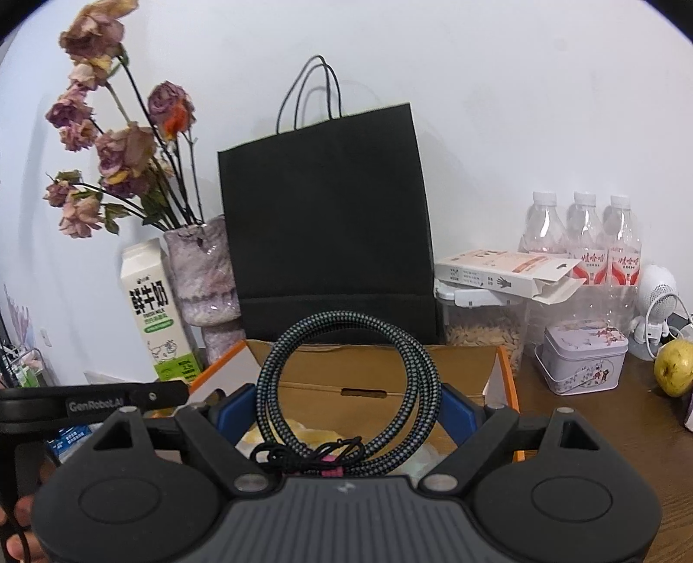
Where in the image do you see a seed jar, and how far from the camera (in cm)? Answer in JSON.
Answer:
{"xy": [485, 329], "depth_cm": 35.1}

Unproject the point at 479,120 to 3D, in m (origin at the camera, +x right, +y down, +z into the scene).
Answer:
(0.174, -0.252, 0.342)

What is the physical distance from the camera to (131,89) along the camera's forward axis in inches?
17.12

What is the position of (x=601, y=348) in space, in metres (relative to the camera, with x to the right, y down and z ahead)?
(0.288, 0.040, 0.279)

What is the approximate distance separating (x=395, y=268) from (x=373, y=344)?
95mm

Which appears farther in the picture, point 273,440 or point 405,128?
point 405,128

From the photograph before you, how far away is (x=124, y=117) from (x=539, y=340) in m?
0.84

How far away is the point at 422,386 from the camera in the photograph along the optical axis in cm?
13.0

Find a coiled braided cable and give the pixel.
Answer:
[268, 390]

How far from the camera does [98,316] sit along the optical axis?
0.74 metres

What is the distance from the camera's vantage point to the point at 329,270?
363 millimetres

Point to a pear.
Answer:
(674, 368)

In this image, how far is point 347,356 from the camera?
0.38m

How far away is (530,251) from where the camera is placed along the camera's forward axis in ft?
1.17

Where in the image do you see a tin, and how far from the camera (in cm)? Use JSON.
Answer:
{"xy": [581, 360], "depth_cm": 28.9}

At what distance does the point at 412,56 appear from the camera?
32.7 cm

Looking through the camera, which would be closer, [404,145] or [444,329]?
[404,145]

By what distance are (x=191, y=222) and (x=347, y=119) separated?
24.5cm

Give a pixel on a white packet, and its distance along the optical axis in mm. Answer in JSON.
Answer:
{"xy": [507, 269], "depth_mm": 298}

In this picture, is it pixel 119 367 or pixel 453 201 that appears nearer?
pixel 453 201

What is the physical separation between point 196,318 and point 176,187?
207mm

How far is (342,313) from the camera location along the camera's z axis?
0.502ft
